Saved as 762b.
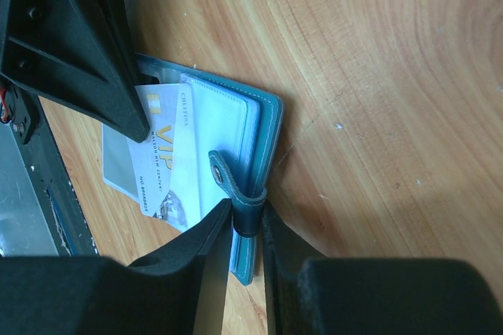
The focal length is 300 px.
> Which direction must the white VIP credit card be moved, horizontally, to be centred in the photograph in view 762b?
right
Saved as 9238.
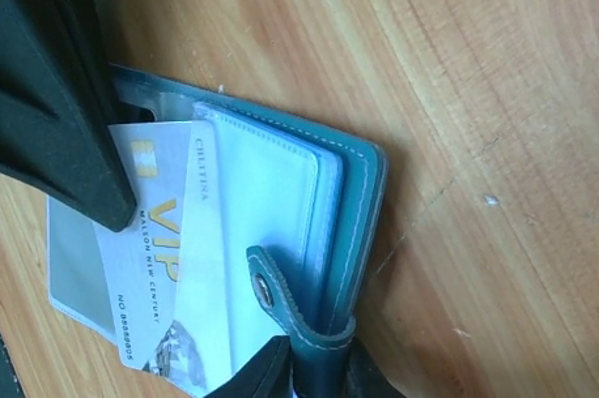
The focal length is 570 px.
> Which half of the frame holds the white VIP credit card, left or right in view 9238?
left
